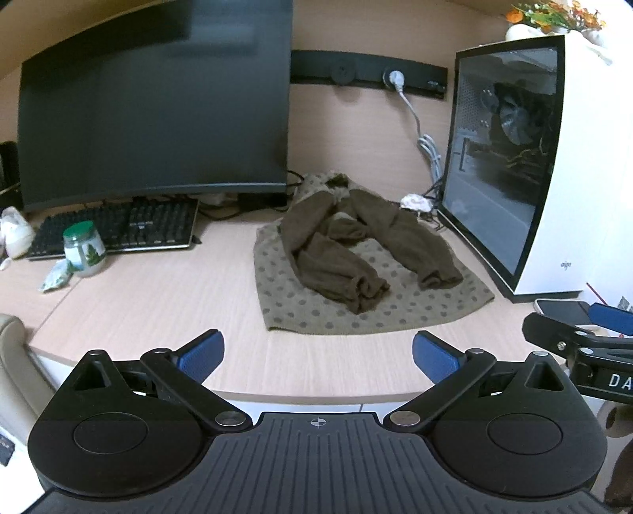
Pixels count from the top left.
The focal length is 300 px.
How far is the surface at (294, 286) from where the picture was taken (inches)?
I'd say 15.0in.

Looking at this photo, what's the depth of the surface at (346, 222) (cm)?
Roughly 51.4cm.

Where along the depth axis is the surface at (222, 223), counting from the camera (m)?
0.593m from the camera.

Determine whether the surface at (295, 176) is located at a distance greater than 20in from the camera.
Yep

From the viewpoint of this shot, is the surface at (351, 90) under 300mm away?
Nope

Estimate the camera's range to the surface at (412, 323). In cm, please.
Roughly 34.0cm.

